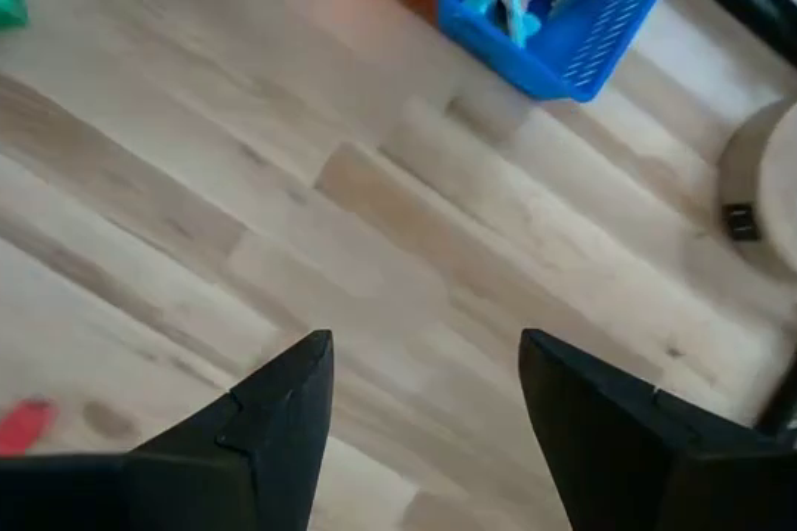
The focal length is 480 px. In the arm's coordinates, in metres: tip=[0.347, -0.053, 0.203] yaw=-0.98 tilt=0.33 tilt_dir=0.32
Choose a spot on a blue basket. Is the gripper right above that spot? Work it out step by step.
Blue basket: pixel (583, 64)
Spot straight below the gripper: (374, 280)
Gap right in the image: about 0.133 m
Gap up in the image: about 0.142 m
Image right, in the arm's axes = (cos(yaw), sin(yaw)) = (cos(-0.98), sin(-0.98)) = (0.557, -0.830)
Image up, in the arm's axes = (-sin(yaw), cos(yaw)) = (0.830, 0.557)
Move = gap right * image right + gap up * image up = 0.133 * (0.557, -0.830) + 0.142 * (0.830, 0.557) = (0.192, -0.031) m
Goal = tip + move = (0.347, -0.053) + (0.192, -0.031) = (0.539, -0.084) m
Distance to move = sqrt(0.192^2 + (-0.031)^2) = 0.194 m
Lined up (within 0.02 m)? 0.194 >= 0.02, so no
